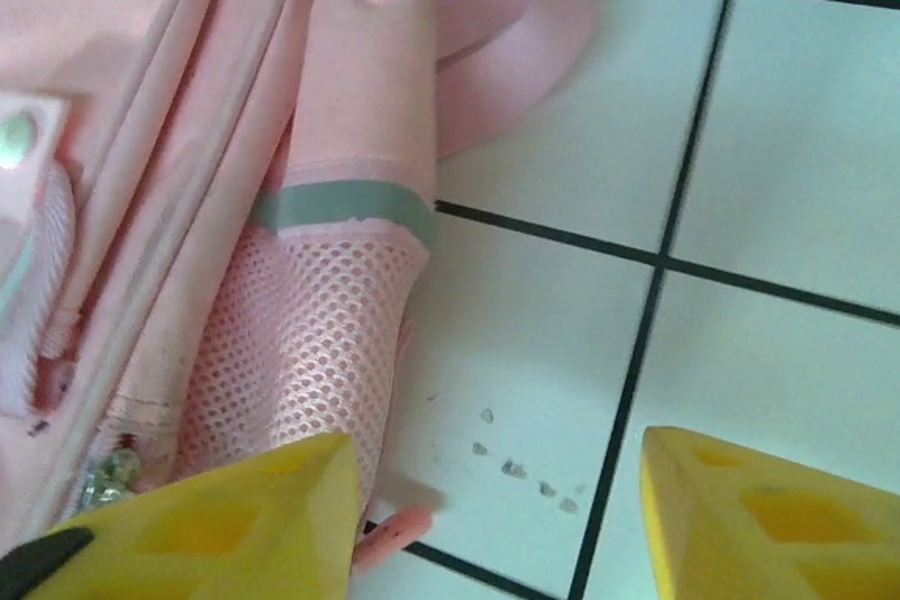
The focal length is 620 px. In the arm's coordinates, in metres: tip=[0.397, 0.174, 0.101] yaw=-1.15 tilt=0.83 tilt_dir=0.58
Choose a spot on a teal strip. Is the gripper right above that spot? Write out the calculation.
Teal strip: at (338, 199)
Where the gripper would land: (551, 461)
Gap right in the image ≈ -0.043 m
Gap up in the image ≈ 0.062 m
Image right, in the arm's axes = (cos(yaw), sin(yaw)) = (cos(-1.15), sin(-1.15)) = (0.408, -0.913)
Image up, in the arm's axes = (-sin(yaw), cos(yaw)) = (0.913, 0.408)
Move = gap right · image right + gap up · image up = -0.043 · (0.408, -0.913) + 0.062 · (0.913, 0.408) = (0.039, 0.065) m
Target = tip + move = (0.397, 0.174) + (0.039, 0.065) = (0.436, 0.239) m
Length of the move = √(0.039² + 0.065²) = 0.076 m
Lined up (within 0.02 m)? 0.076 ≥ 0.02, so no
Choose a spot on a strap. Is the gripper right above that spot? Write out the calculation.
Strap: at (516, 11)
Where the gripper would land: (551, 461)
Gap right in the image ≈ -0.003 m
Gap up in the image ≈ 0.147 m
Image right, in the arm's axes = (cos(yaw), sin(yaw)) = (cos(-1.15), sin(-1.15)) = (0.408, -0.913)
Image up, in the arm's axes = (-sin(yaw), cos(yaw)) = (0.913, 0.408)
Move = gap right · image right + gap up · image up = -0.003 · (0.408, -0.913) + 0.147 · (0.913, 0.408) = (0.133, 0.063) m
Target = tip + move = (0.397, 0.174) + (0.133, 0.063) = (0.530, 0.237) m
Length of the move = √(0.133² + 0.063²) = 0.147 m
Lined up (within 0.02 m)? 0.147 ≥ 0.02, so no
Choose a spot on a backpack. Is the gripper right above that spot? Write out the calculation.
Backpack: at (230, 80)
Where the gripper would land: (551, 461)
Gap right in the image ≈ -0.074 m
Gap up in the image ≈ 0.097 m
Image right, in the arm's axes = (cos(yaw), sin(yaw)) = (cos(-1.15), sin(-1.15)) = (0.408, -0.913)
Image up, in the arm's axes = (-sin(yaw), cos(yaw)) = (0.913, 0.408)
Move = gap right · image right + gap up · image up = -0.074 · (0.408, -0.913) + 0.097 · (0.913, 0.408) = (0.058, 0.107) m
Target = tip + move = (0.397, 0.174) + (0.058, 0.107) = (0.455, 0.281) m
Length of the move = √(0.058² + 0.107²) = 0.122 m
Lined up (within 0.02 m)? 0.122 ≥ 0.02, so no
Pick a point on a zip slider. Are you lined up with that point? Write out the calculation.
Zip slider: at (110, 480)
Where the gripper would land: (551, 461)
Gap right in the image ≈ -0.095 m
Gap up in the image ≈ -0.002 m
Image right, in the arm's axes = (cos(yaw), sin(yaw)) = (cos(-1.15), sin(-1.15)) = (0.408, -0.913)
Image up, in the arm's axes = (-sin(yaw), cos(yaw)) = (0.913, 0.408)
Move = gap right · image right + gap up · image up = -0.095 · (0.408, -0.913) + (-0.002) · (0.913, 0.408) = (-0.041, 0.086) m
Target = tip + move = (0.397, 0.174) + (-0.041, 0.086) = (0.356, 0.260) m
Length of the move = √((-0.041)² + 0.086²) = 0.095 m
Lined up (within 0.02 m)? 0.095 ≥ 0.02, so no
